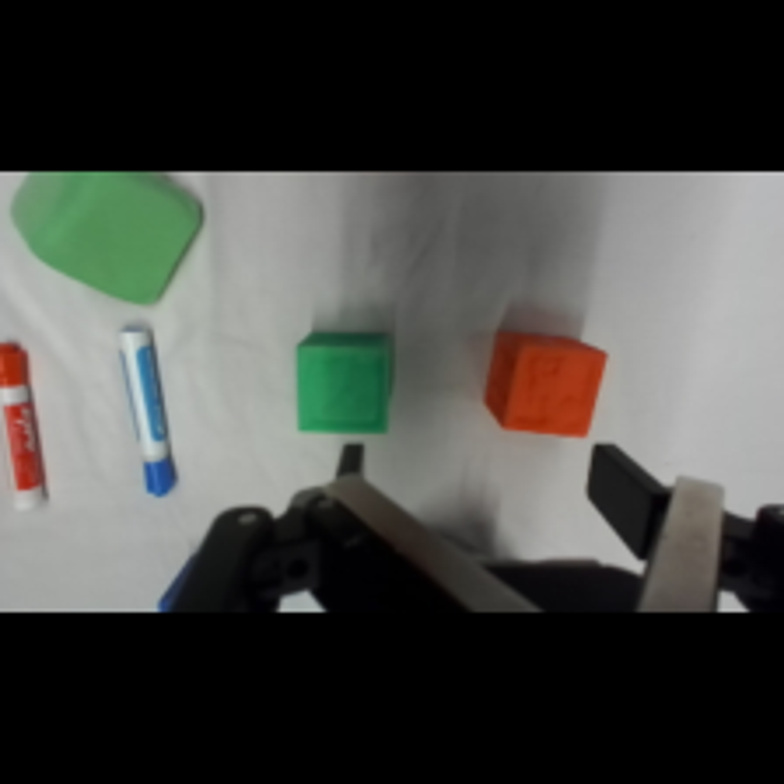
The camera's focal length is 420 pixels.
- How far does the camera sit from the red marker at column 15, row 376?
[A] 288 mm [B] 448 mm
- [A]
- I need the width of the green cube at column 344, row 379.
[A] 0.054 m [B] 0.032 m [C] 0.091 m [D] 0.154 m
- [A]
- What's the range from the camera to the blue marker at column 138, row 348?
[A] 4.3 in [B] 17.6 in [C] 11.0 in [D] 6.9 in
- [C]
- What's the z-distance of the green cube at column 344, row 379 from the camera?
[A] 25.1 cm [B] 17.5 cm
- [A]
